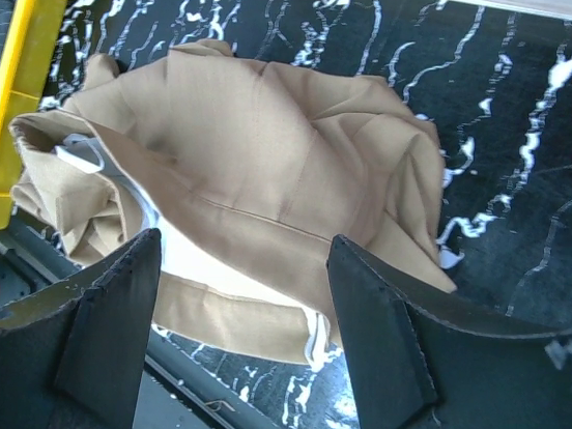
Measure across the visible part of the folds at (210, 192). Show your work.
True size ≈ 29.9 cm
Endpoints: (18, 149), (436, 244)
Size in pixels = √((436 - 18)² + (244 - 149)²) = 429 px
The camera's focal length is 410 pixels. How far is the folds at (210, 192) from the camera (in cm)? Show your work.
Distance from the camera = focal length × true size / size in pixels = 410 × 29.9 / 429 = 28.6 cm
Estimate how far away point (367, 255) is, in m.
0.116
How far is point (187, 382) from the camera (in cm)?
40.7
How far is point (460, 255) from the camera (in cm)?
30.3
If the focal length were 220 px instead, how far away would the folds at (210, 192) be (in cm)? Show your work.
Distance from the camera = focal length × true size / size in pixels = 220 × 29.9 / 429 = 15.3 cm
